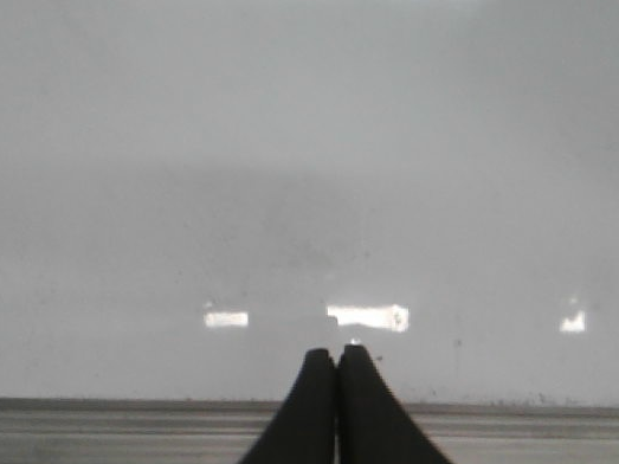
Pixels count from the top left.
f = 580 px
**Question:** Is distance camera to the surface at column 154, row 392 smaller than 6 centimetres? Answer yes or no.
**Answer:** no

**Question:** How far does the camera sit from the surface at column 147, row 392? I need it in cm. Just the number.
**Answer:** 16.0

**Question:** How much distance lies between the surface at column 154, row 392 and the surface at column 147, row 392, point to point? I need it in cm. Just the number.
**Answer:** 0.2

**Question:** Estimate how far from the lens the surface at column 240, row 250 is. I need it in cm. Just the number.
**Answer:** 16.4

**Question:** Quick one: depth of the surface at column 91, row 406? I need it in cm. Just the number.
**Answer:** 15.6

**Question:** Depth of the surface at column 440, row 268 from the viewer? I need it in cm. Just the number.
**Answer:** 16.5

